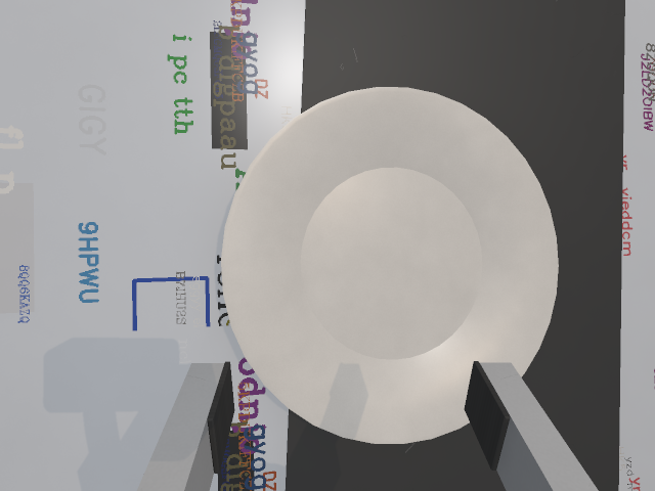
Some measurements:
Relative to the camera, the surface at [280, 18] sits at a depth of 25 cm.
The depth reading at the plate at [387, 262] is 25 cm.
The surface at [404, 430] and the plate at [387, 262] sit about 10 cm from each other.
